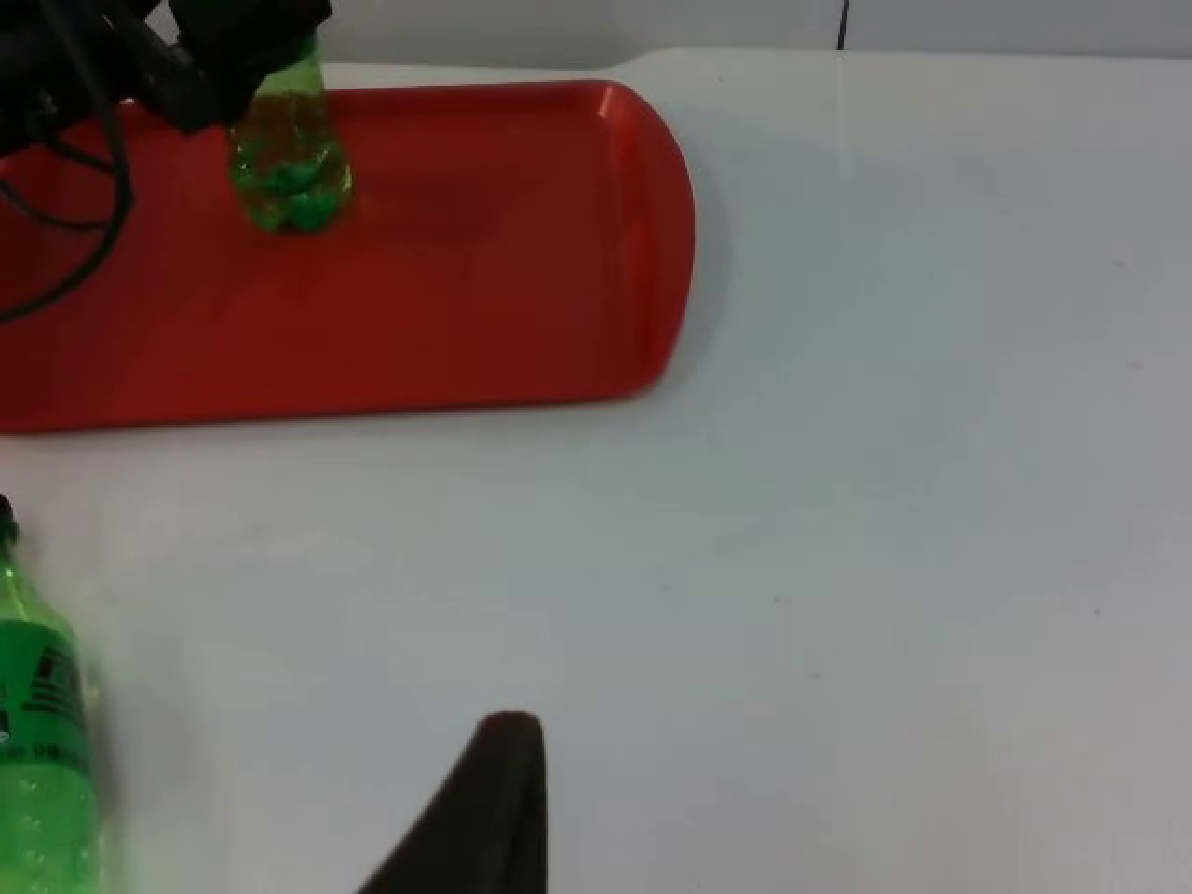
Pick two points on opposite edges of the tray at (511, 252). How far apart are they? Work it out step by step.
Actual size ~ 30.8 cm
Edges: (105, 266), (693, 233)
Apparent size = sqrt((693 - 105)**2 + (266 - 233)**2) = 589 px
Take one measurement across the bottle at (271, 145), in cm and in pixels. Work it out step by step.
Actual size ~ 5.3 cm
Edges: (231, 157), (331, 129)
Apparent size = sqrt((331 - 231)**2 + (157 - 129)**2) = 104 px
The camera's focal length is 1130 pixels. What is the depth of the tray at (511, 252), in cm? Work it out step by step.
Depth = focal length * actual size / apparent size = 1130 * 30.8 / 589 = 59.1 cm
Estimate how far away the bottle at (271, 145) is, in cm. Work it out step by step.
Depth = focal length * actual size / apparent size = 1130 * 5.3 / 104 = 57.6 cm
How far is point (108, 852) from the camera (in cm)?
40.2
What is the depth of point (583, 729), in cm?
42.6
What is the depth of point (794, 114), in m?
0.68
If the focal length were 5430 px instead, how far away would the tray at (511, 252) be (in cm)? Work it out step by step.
Depth = focal length * actual size / apparent size = 5430 * 30.8 / 589 = 283.9 cm
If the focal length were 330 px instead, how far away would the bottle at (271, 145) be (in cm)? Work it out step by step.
Depth = focal length * actual size / apparent size = 330 * 5.3 / 104 = 16.8 cm
